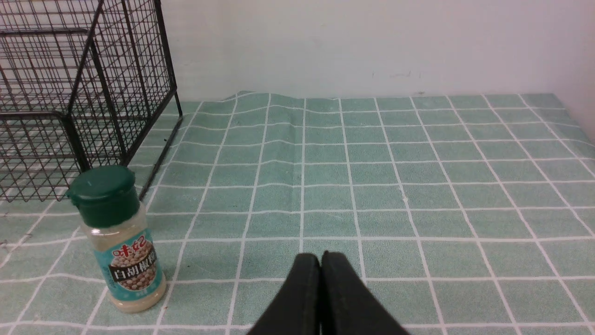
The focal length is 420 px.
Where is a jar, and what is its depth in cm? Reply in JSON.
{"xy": [120, 237], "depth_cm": 26.6}
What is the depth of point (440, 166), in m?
0.45
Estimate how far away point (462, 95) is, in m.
0.60
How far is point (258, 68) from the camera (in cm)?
57.1
